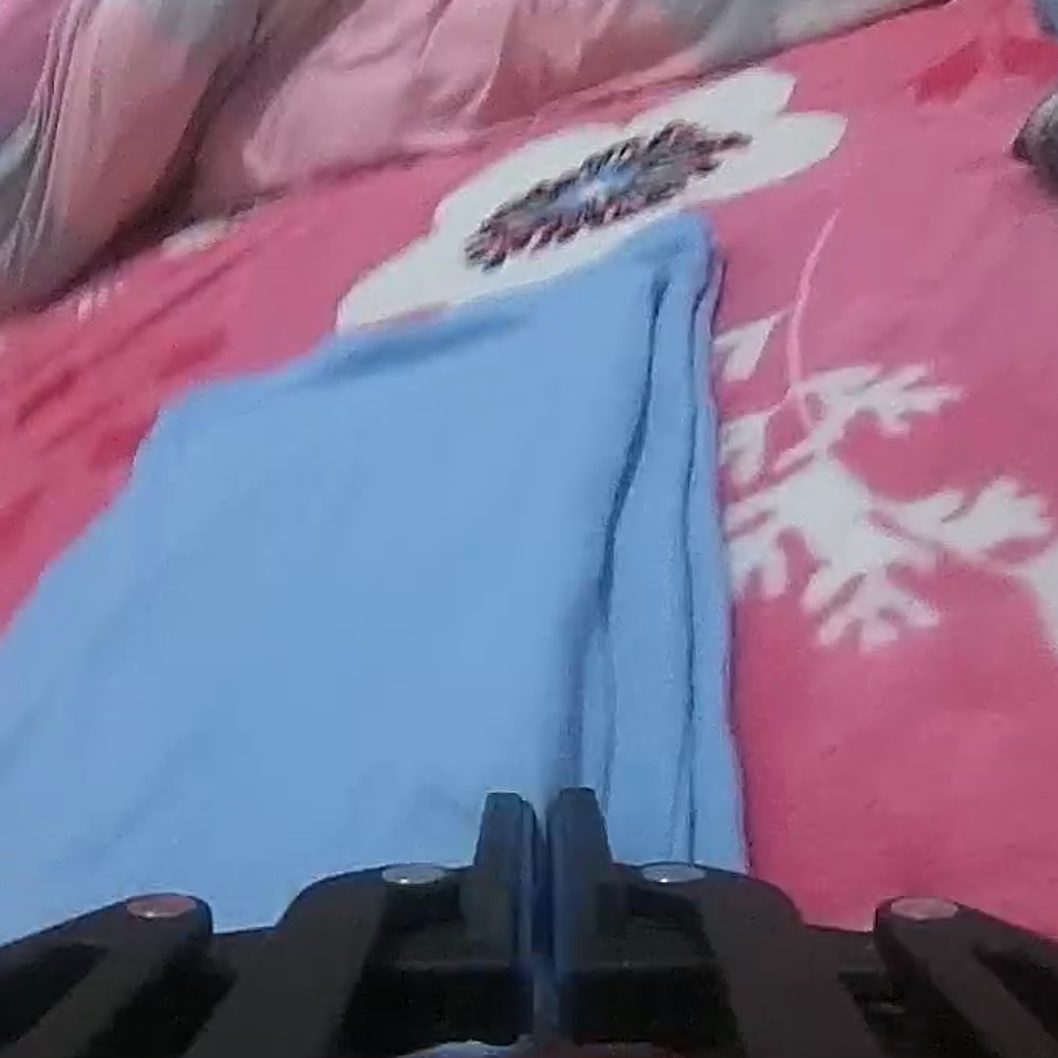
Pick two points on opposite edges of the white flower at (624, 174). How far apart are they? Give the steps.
Physical size ~ 23.0 cm
Edge pixels: (350, 291), (786, 106)
Size in pixels = sqrt((786 - 350)**2 + (291 - 106)**2) = 474 px
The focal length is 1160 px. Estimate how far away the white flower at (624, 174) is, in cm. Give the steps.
Depth = focal length * physical size / size in pixels = 1160 * 23.0 / 474 = 56.3 cm
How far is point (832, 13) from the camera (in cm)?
56.0
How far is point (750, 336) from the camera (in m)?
0.310
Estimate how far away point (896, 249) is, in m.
0.321
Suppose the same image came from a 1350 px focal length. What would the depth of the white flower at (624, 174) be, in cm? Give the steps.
Depth = focal length * physical size / size in pixels = 1350 * 23.0 / 474 = 65.5 cm
